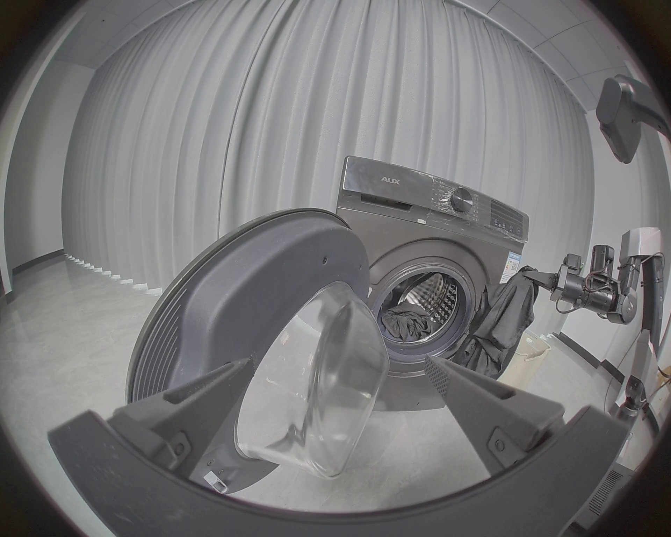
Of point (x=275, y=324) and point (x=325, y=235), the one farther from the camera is point (x=325, y=235).
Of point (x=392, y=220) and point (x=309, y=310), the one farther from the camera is point (x=392, y=220).
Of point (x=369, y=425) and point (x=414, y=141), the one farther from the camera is point (x=414, y=141).
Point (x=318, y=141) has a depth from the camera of 83.8 cm.
